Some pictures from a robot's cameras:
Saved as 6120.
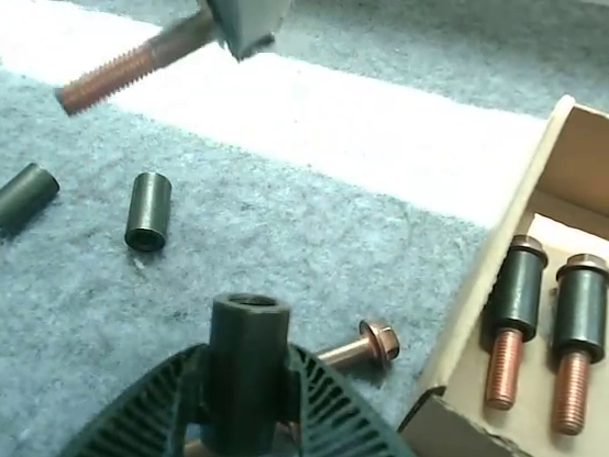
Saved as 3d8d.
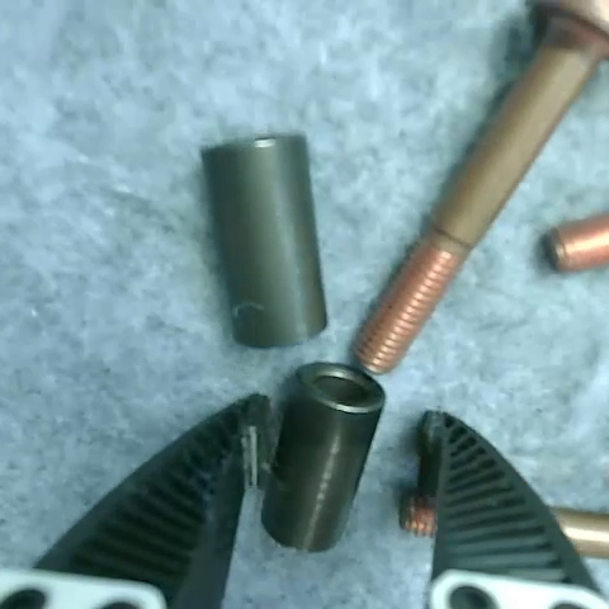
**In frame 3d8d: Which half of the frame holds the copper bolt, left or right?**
right

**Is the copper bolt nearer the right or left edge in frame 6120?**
left

